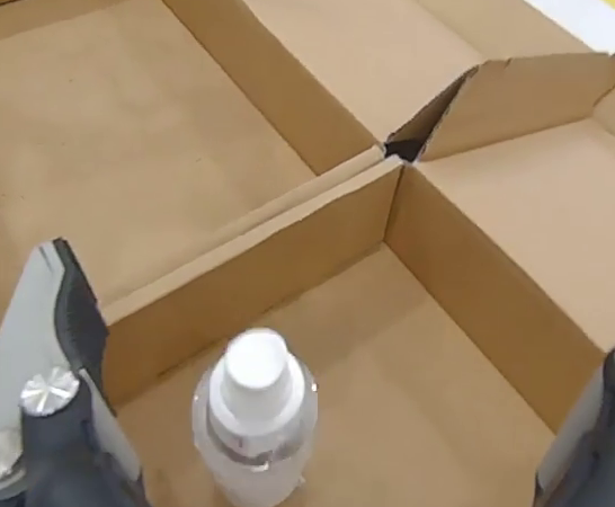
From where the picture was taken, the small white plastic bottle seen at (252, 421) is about 15.2 centimetres away.
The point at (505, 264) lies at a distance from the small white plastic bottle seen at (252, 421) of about 13.8 centimetres.
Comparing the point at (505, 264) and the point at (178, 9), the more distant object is the point at (178, 9).
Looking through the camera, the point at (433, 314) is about 28.8 centimetres away.
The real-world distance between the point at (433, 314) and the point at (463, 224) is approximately 6.3 centimetres.
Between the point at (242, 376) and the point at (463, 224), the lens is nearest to the point at (242, 376).
